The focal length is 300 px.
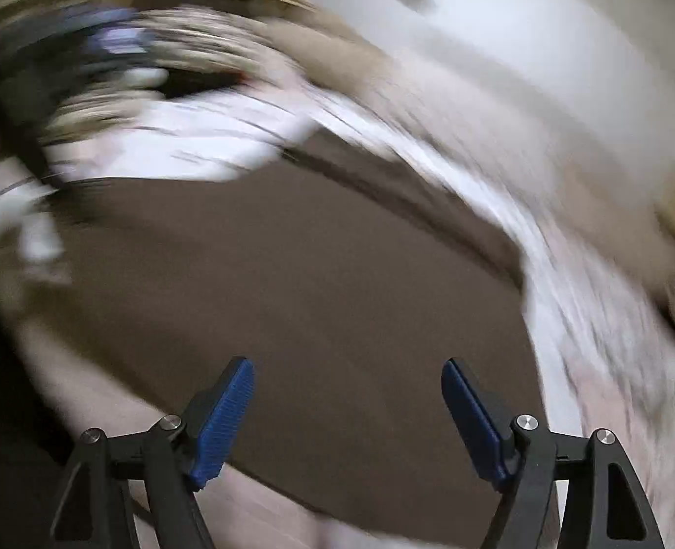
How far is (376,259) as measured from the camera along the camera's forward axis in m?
0.29

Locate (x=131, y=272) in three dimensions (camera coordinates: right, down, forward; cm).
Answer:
(-15.5, -0.2, 18.7)

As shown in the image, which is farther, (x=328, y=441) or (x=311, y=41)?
(x=311, y=41)

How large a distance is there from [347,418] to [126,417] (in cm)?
13.2

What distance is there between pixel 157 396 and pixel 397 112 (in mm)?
842

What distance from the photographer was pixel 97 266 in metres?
0.18

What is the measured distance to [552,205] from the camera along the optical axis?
0.71 meters

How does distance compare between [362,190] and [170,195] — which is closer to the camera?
[170,195]

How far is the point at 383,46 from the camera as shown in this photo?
1039 mm

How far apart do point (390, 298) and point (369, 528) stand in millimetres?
185

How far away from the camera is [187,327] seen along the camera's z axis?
178 millimetres

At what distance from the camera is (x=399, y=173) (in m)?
0.50

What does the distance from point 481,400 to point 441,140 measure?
2.634 ft

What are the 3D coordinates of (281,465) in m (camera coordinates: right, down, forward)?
(-0.031, 0.103, 0.137)

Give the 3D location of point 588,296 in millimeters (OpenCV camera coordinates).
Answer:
(543, 47, 481)

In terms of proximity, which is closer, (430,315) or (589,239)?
(430,315)

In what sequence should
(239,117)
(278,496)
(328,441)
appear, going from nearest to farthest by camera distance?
(278,496) → (328,441) → (239,117)

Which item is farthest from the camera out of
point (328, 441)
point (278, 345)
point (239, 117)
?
point (239, 117)

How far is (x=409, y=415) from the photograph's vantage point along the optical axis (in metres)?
0.18

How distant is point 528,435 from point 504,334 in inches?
9.93

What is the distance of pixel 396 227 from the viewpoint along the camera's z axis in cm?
35.3

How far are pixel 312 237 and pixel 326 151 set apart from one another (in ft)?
0.76

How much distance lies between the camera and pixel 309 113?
0.62 meters
